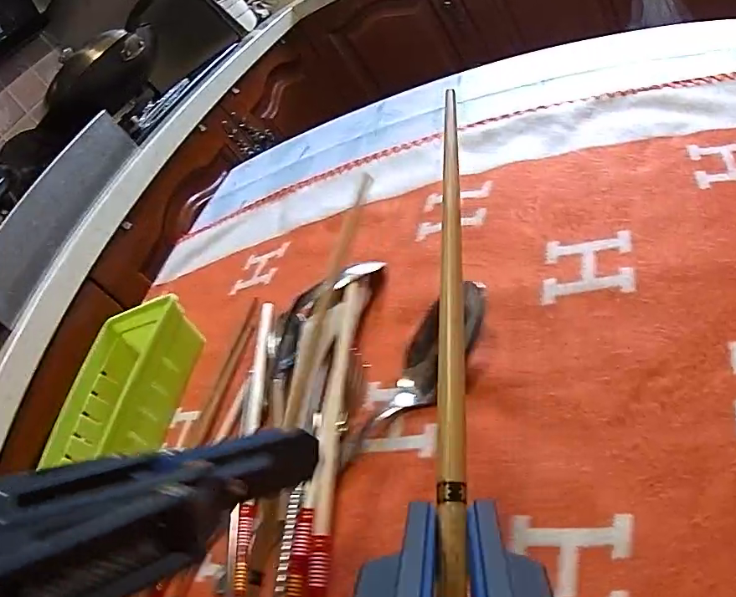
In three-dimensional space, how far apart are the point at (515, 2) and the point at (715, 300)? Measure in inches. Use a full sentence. From the point at (515, 2) to the point at (715, 300) it is 39.5 inches.
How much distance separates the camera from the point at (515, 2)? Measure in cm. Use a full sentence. The point at (515, 2) sits 94.0 centimetres from the camera.
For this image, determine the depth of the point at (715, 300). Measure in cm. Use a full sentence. The camera sees the point at (715, 300) at a depth of 18.6 centimetres.
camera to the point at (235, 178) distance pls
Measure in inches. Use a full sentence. Measured from the camera, the point at (235, 178) is 25.2 inches away.
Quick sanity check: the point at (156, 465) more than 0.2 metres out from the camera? No
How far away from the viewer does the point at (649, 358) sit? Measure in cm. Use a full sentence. Relative to the camera, the point at (649, 358) sits at a depth of 18.7 centimetres.
